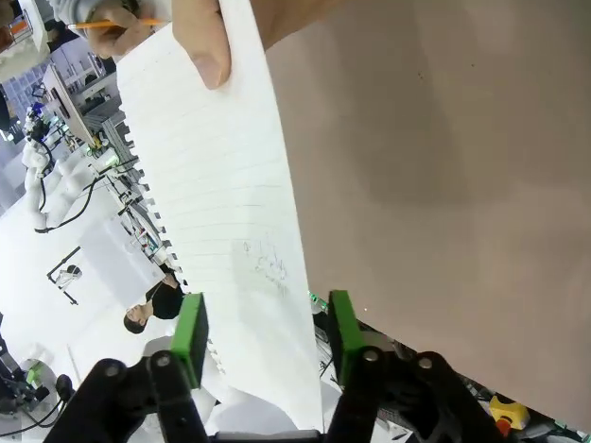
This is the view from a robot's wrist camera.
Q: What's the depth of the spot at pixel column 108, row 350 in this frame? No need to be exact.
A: about 2.24m
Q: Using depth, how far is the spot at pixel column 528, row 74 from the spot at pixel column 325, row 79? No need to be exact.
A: about 0.15m
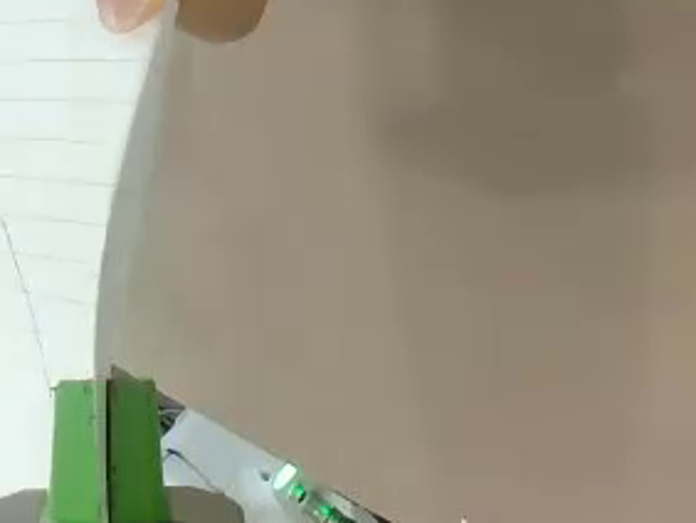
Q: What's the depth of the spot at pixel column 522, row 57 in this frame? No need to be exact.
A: about 0.29m
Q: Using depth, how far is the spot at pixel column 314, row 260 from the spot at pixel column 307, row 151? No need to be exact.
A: about 0.07m
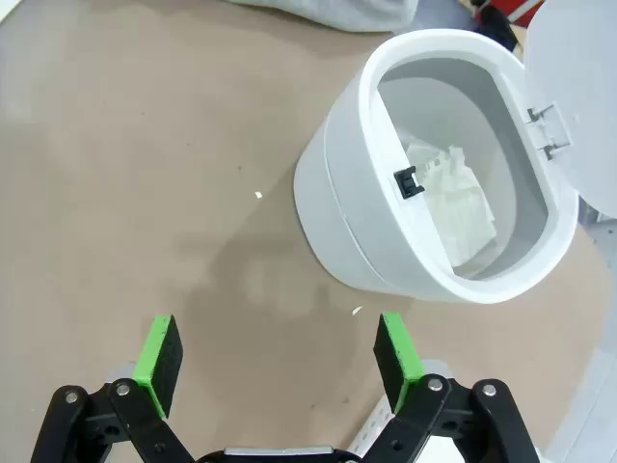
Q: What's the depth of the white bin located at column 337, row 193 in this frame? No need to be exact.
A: about 0.17m
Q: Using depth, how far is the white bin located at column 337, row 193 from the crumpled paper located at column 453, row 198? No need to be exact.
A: about 0.07m
